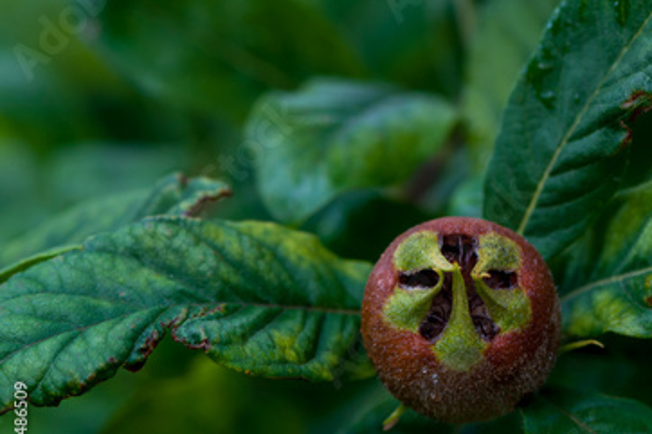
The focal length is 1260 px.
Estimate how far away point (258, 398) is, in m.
0.362
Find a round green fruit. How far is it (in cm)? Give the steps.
Pixel: (461, 319)
Opposite edges: (431, 222), (492, 418)
Size in pixels = √((492 − 431)² + (418 − 222)²) = 205 px
Physical size ≈ 3.8 cm
Distance = focal length × physical size / size in pixels = 1260 × 3.8 / 205 = 23.4 cm
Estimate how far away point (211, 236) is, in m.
0.251
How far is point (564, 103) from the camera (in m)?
0.260
